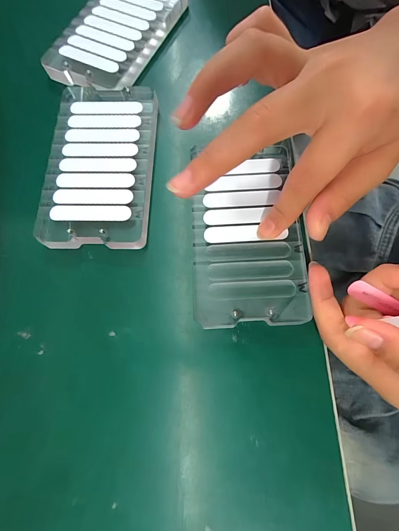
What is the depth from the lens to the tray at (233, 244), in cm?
17.5
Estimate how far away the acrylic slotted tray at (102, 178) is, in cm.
19.5
